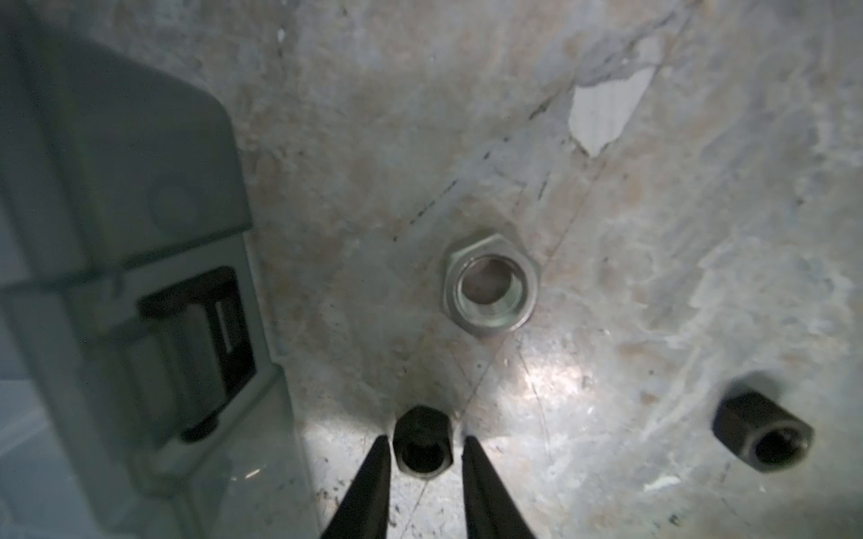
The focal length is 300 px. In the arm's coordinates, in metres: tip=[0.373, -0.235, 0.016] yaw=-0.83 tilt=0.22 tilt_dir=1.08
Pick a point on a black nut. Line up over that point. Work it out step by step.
Black nut: at (768, 439)
Where the gripper would land: (423, 451)
Offset right in the image ≈ 0.100 m
Offset up in the image ≈ 0.007 m
Image right, in the arm's axes = (cos(yaw), sin(yaw)) = (cos(-0.83), sin(-0.83)) = (0.675, -0.738)
Image up, in the arm's axes = (-sin(yaw), cos(yaw)) = (0.738, 0.675)
Move = offset right × image right + offset up × image up = 0.100 × (0.675, -0.738) + 0.007 × (0.738, 0.675) = (0.073, -0.069) m
Goal = tip + move = (0.373, -0.235) + (0.073, -0.069) = (0.446, -0.304) m
Length of the move = √(0.073² + (-0.069)²) = 0.100 m
Already lined up (within 0.02 m)? 0.100 ≥ 0.02, so no
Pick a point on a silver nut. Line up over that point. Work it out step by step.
Silver nut: at (487, 317)
Where the gripper would land: (423, 451)
Offset right in the image ≈ 0.016 m
Offset up in the image ≈ 0.043 m
Image right, in the arm's axes = (cos(yaw), sin(yaw)) = (cos(-0.83), sin(-0.83)) = (0.675, -0.738)
Image up, in the arm's axes = (-sin(yaw), cos(yaw)) = (0.738, 0.675)
Move = offset right × image right + offset up × image up = 0.016 × (0.675, -0.738) + 0.043 × (0.738, 0.675) = (0.043, 0.017) m
Goal = tip + move = (0.373, -0.235) + (0.043, 0.017) = (0.416, -0.218) m
Length of the move = √(0.043² + 0.017²) = 0.046 m
Already lined up (within 0.02 m)? 0.046 ≥ 0.02, so no
